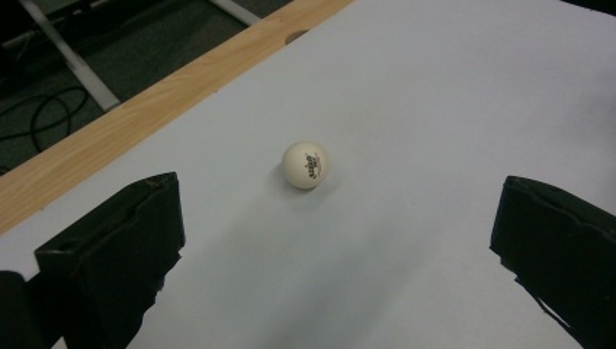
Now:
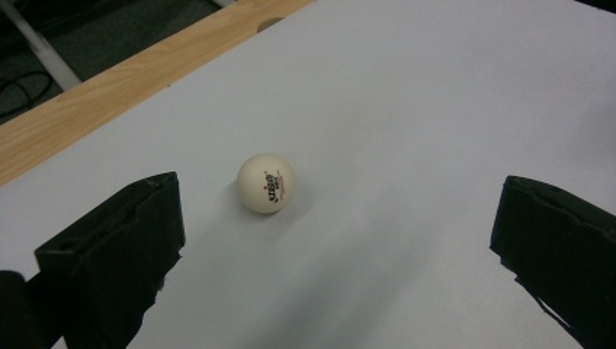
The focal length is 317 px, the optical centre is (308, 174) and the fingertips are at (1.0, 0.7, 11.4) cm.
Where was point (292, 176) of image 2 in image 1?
[326, 158]
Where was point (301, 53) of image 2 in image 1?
[326, 60]
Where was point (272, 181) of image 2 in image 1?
[311, 160]
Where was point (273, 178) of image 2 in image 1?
[312, 158]
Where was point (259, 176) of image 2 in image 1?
[300, 157]
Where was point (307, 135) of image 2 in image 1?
[335, 128]
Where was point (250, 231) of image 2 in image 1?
[291, 205]
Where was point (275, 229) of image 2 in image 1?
[312, 202]
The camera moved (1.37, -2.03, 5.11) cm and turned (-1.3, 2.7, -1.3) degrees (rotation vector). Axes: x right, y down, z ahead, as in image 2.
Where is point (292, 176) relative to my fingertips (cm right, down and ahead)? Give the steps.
In image 1: (326, 158)
Lens distortion: small
With the camera's turn undone = (326, 158) rotated by (1.3, -2.7, 1.3) degrees = (311, 151)
Disparity in y = 151 - 176 = -25 px
Pixels from centre = 151 - 174 = -23 px
Depth = (focal length × move down - pixels from centre × move ahead) / disparity = (317 × (-2.03) - (-23) × 5.11) / (-25) = (-643.51 - (-117.53)) / (-25) = -525.98 / (-25) = 21.0 cm
Right of the camera = (x - centre x) × depth / focal length = (292 - 308) × 21.0 / 317 = -1.1 cm
Down from the camera = (y - centre y) × depth / focal length = (176 - 174) × 21.0 / 317 = 0.1 cm
Offset = (right, down, depth) - fingertips = (-1.1, 0.1, 21.0) - (1.0, 0.7, 11.4) = (-2.1, -0.6, 9.6) cm
Is that point where the fingertips would close? no
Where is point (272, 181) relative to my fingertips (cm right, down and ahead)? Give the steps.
In image 1: (311, 160)
Lens distortion: small
With the camera's turn undone = (311, 160) rotated by (1.3, -2.7, 1.3) degrees = (296, 153)
Disparity in y = 153 - 181 = -28 px
Pixels from centre = 153 - 174 = -21 px
Depth = (focal length × move down - pixels from centre × move ahead) / disparity = (317 × (-2.03) - (-21) × 5.11) / (-28) = (-643.51 - (-107.31)) / (-28) = -536.2 / (-28) = 19.2 cm
Right of the camera = (x - centre x) × depth / focal length = (272 - 308) × 19.2 / 317 = -2.2 cm
Down from the camera = (y - centre y) × depth / focal length = (181 - 174) × 19.2 / 317 = 0.4 cm
Offset = (right, down, depth) - fingertips = (-2.2, 0.4, 19.2) - (1.0, 0.7, 11.4) = (-3.2, -0.3, 7.8) cm
Is that point where the fingertips would close? no
